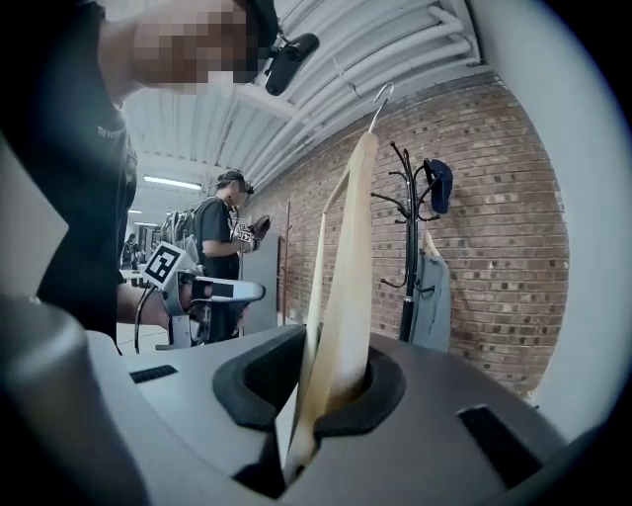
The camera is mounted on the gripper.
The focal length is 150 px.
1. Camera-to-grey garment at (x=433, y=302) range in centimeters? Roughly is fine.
Around 48 cm.
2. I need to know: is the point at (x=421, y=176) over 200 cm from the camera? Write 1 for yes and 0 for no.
0
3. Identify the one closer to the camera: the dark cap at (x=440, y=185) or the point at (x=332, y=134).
The dark cap at (x=440, y=185).
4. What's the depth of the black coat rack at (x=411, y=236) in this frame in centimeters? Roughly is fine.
Around 63 cm.
